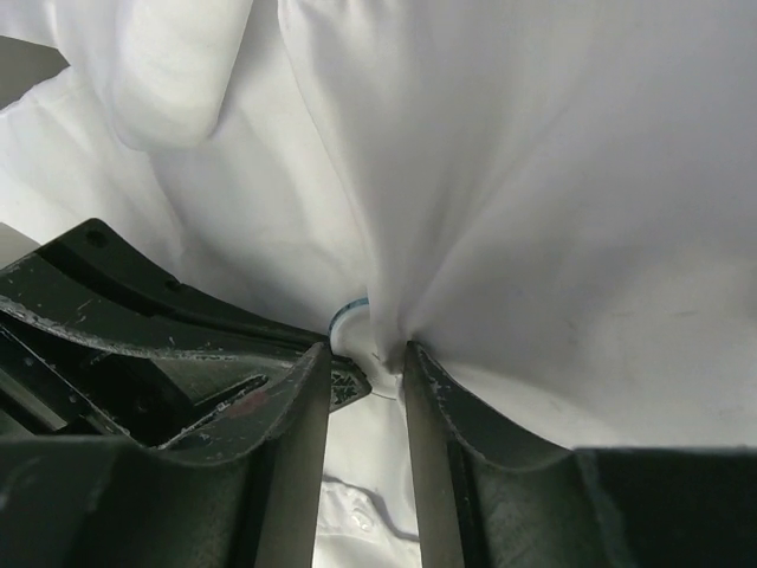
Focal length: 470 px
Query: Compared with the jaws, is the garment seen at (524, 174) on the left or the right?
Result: right
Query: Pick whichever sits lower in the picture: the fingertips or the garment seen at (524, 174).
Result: the fingertips
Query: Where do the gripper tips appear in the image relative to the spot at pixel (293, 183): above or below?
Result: below
